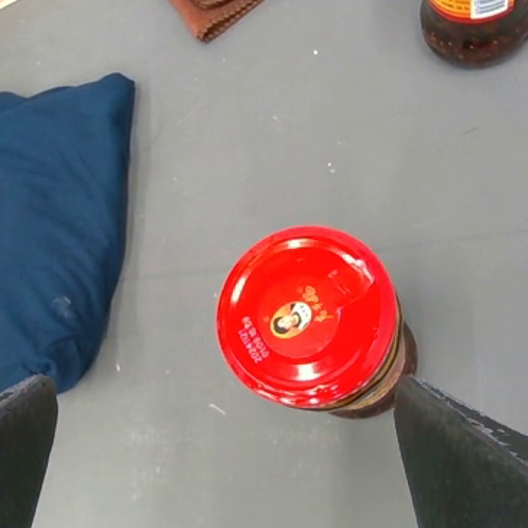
my fingertips and the red-lidded jar: how far apart (centimeters)? A rough figure will do. Leave out the unit.
Answer:
6
Do you need to move left to be aligned with the blue cloth near (22, 182)? Reply YES or NO.
Answer:
YES
